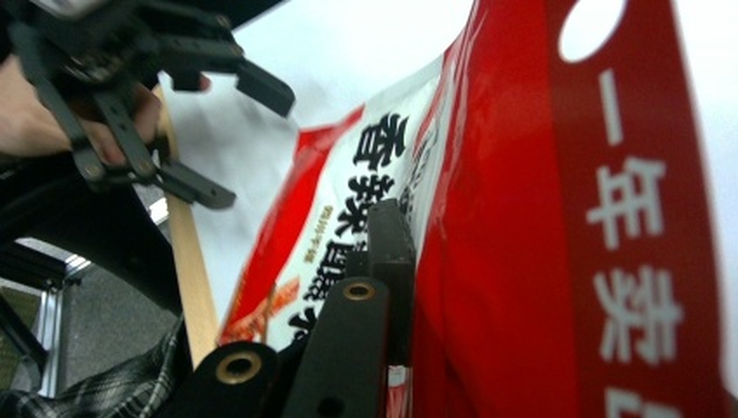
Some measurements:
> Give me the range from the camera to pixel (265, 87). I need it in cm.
24.6 cm
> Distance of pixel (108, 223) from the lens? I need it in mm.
373 mm
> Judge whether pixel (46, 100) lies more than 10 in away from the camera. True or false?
false
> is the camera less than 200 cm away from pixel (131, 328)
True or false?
true
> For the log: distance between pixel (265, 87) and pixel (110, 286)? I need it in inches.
51.9 in
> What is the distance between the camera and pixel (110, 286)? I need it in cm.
124.6 cm
